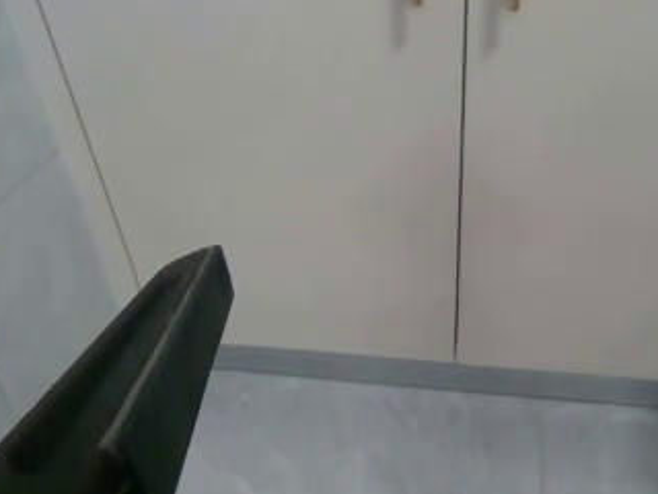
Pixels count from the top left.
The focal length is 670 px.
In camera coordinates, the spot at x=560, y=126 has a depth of 60.9 centimeters.
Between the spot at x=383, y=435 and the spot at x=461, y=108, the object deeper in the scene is the spot at x=383, y=435.
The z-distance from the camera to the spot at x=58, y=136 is 75.5 centimeters.
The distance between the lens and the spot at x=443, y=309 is 79.0 centimeters.
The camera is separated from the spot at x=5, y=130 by 68.7 centimeters.
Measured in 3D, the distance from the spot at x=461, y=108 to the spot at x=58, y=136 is 42.6 centimeters.
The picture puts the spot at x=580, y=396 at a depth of 88.9 centimeters.
